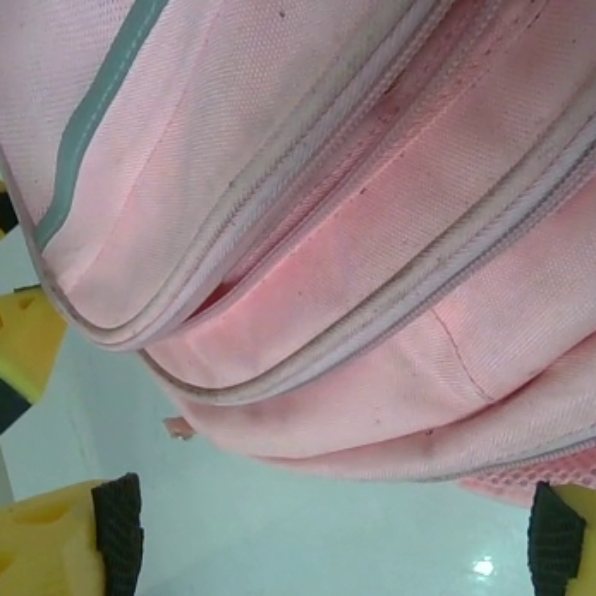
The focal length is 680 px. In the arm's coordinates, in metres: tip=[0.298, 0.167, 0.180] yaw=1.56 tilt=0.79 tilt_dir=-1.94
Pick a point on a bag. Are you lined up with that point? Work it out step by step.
Bag: at (454, 170)
Spot straight below the gripper: (589, 363)
Error right in the picture ~ -0.023 m
Error up in the picture ~ 0.044 m
Picture right, in the arm's axes = (cos(yaw), sin(yaw)) = (cos(1.56), sin(1.56)) = (0.011, 1.000)
Picture up, in the arm's axes = (-sin(yaw), cos(yaw)) = (-1.000, 0.011)
Move = error right * picture right + error up * picture up = -0.023 * (0.011, 1.000) + 0.044 * (-1.000, 0.011) = (-0.044, -0.023) m
Target = tip + move = (0.298, 0.167) + (-0.044, -0.023) = (0.254, 0.144) m
Length of the move = sqrt((-0.044)**2 + (-0.023)**2) = 0.050 m
Lined up (within 0.02 m)? 0.050 >= 0.02, so no
